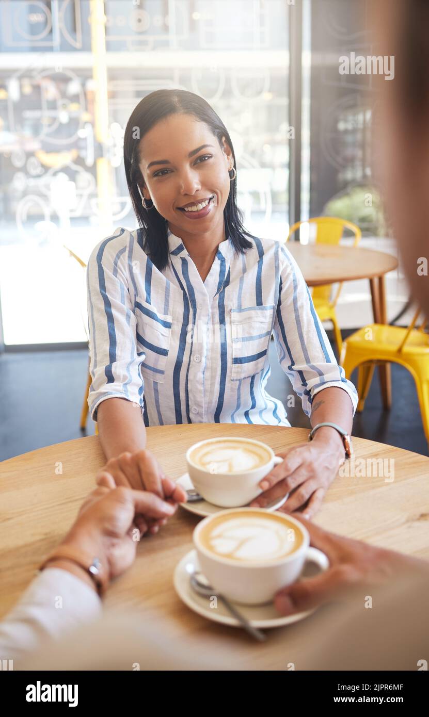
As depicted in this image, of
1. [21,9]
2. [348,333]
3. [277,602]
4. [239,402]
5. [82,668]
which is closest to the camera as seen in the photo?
[82,668]

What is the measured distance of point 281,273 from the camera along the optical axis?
4.76 feet

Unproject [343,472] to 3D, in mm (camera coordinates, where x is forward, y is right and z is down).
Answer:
(1042, 208, 185)

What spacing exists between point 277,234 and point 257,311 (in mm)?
3286

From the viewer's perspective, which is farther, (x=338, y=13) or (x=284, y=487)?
(x=338, y=13)

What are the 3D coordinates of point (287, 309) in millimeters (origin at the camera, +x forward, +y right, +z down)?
(1430, 162, -109)

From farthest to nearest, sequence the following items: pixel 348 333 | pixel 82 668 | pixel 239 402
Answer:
pixel 348 333
pixel 239 402
pixel 82 668

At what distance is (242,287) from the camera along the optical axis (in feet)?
4.71

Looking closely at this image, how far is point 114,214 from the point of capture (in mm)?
4215

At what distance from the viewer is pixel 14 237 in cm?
418

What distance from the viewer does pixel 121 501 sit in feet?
2.62

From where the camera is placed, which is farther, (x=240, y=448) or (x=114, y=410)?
(x=114, y=410)

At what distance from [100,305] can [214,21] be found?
3363 millimetres

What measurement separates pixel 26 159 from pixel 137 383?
3.16 m

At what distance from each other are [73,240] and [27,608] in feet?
12.5

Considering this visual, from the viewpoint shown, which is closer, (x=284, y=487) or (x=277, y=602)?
(x=277, y=602)

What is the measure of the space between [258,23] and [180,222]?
10.6 ft

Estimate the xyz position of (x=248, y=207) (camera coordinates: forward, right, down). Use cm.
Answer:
(445, 23, -104)

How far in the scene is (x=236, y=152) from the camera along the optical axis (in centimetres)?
430

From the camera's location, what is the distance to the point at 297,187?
441cm

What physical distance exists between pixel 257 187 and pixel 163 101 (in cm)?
310

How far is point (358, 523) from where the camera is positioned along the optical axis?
88 cm

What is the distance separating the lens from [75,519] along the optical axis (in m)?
0.80
